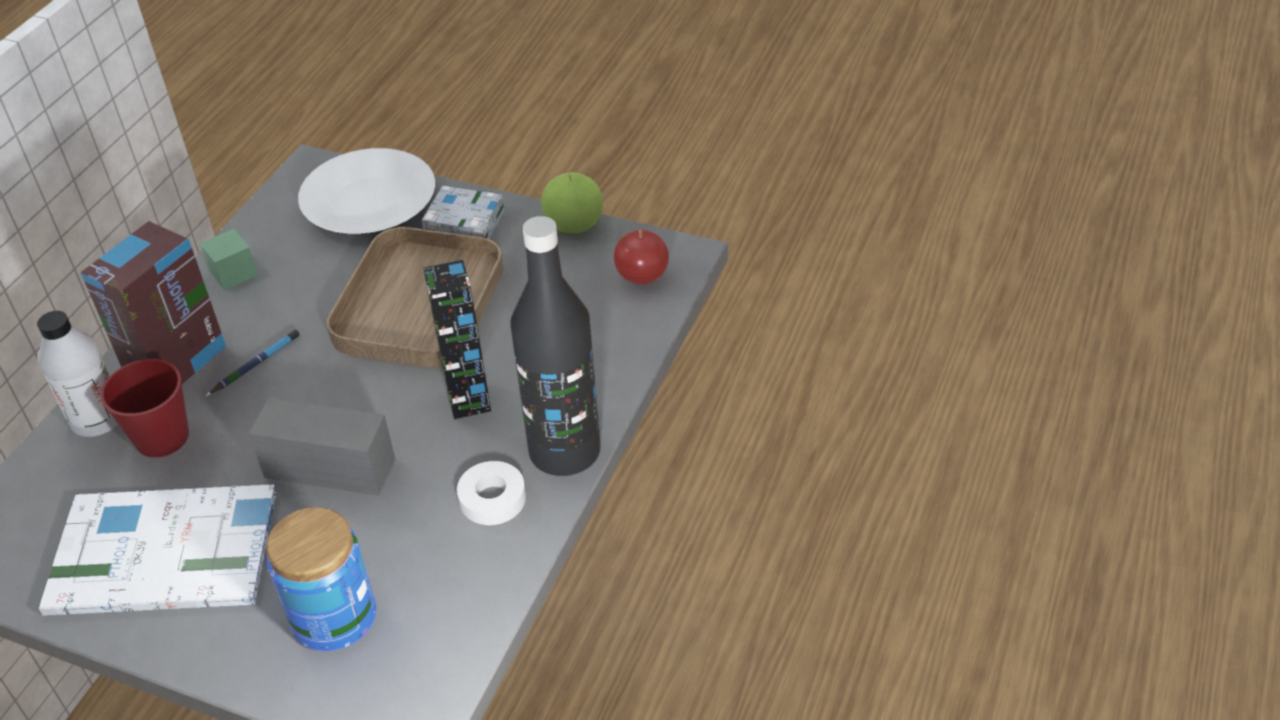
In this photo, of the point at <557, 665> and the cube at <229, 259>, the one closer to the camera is the cube at <229, 259>.
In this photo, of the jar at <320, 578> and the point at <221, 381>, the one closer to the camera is the jar at <320, 578>.
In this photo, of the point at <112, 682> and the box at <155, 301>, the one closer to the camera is the box at <155, 301>.
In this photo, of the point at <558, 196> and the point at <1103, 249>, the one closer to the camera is the point at <558, 196>.
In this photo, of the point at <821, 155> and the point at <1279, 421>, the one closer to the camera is the point at <1279, 421>.
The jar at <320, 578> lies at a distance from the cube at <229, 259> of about 0.6 m.
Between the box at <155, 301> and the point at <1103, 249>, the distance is 1.9 m.
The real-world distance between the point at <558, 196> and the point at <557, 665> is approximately 0.8 m.
